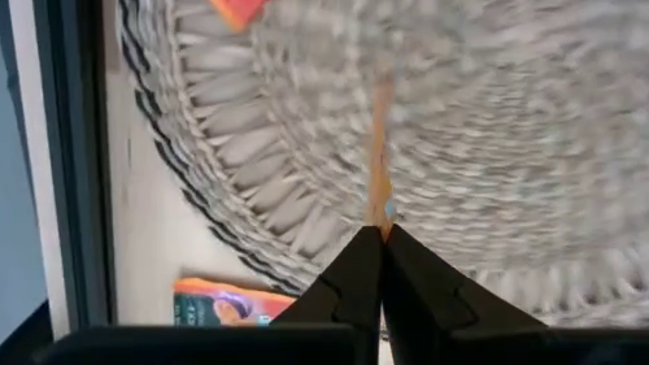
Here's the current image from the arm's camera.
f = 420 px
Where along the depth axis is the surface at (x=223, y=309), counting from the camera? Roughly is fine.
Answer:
About 27 cm.
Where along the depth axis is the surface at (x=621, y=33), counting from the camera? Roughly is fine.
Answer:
About 17 cm.
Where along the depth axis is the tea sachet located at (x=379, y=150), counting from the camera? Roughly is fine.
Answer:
About 21 cm.
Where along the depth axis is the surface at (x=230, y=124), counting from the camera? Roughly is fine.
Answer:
About 21 cm.
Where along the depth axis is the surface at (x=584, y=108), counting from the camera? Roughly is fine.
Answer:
About 19 cm.
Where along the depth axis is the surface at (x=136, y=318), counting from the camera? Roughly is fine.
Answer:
About 29 cm.
